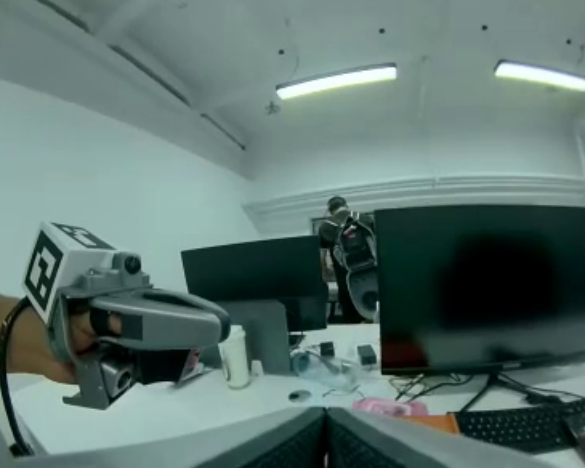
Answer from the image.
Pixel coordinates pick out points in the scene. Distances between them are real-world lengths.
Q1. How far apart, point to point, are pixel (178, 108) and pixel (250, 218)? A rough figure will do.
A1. Approximately 6 ft.

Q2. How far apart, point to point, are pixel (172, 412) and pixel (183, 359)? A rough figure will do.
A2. Approximately 2 ft.

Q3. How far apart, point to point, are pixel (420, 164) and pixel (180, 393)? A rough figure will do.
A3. Approximately 12 ft.

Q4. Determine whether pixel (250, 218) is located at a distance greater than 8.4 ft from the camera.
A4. Yes.

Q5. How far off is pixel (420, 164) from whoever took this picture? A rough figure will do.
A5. Approximately 11 ft.

